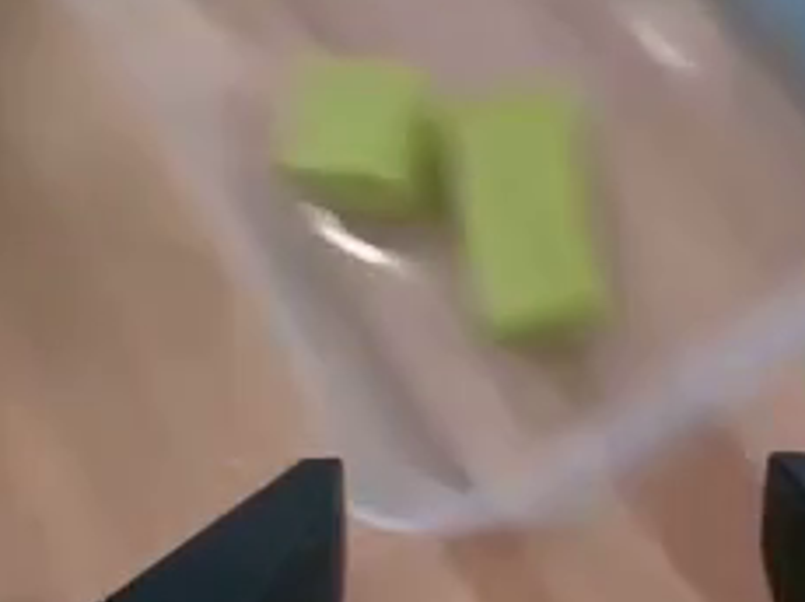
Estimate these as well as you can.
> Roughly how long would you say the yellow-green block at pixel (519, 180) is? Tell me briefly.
Around 6.4 cm long.
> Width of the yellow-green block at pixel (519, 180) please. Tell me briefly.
Maybe 3.1 cm.
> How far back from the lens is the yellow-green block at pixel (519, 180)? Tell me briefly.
Roughly 28.0 cm from the viewpoint.
